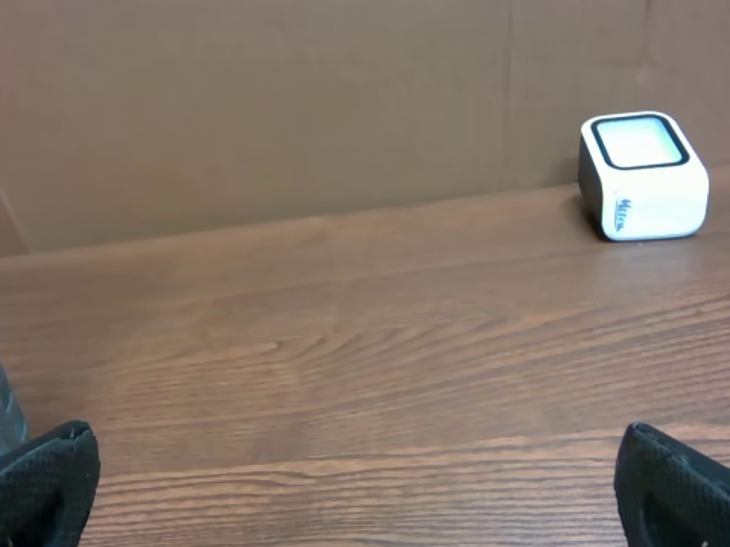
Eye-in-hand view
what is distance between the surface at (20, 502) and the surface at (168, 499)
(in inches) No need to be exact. 10
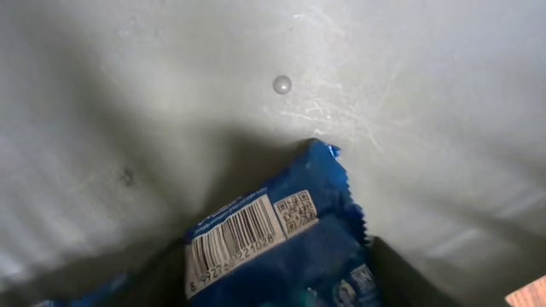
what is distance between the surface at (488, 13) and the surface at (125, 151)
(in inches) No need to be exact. 6
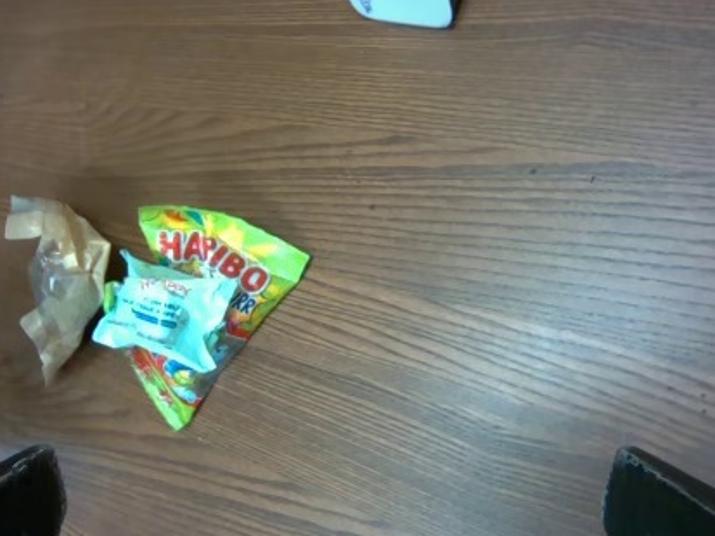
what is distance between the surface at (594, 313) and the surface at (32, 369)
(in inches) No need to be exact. 21
